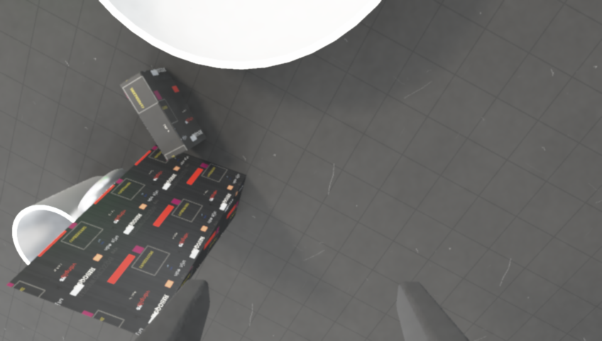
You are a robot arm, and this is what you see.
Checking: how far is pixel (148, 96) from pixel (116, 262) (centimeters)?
12.9

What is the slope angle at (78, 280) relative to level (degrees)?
74

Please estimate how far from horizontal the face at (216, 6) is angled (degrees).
35

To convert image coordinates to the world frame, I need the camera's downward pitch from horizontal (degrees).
69

